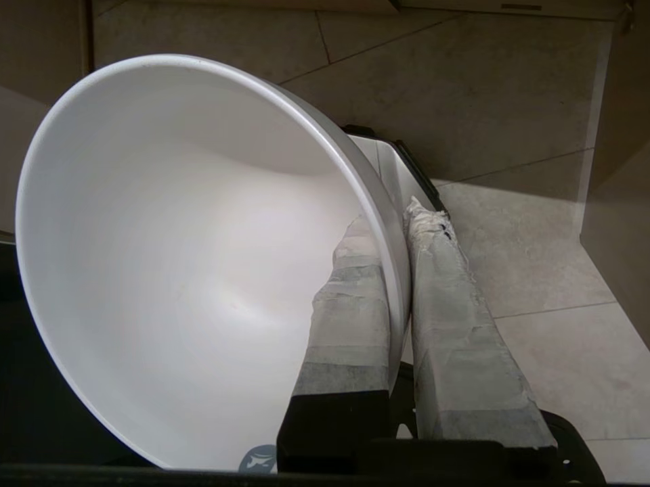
Seen from the camera, the spot at pixel (30,122) lies at a depth of 1167 millimeters.
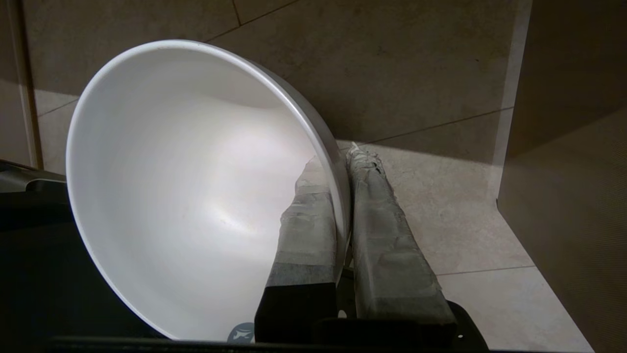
Seen from the camera, the spot at pixel (376,85) lies at a depth of 661 millimeters.
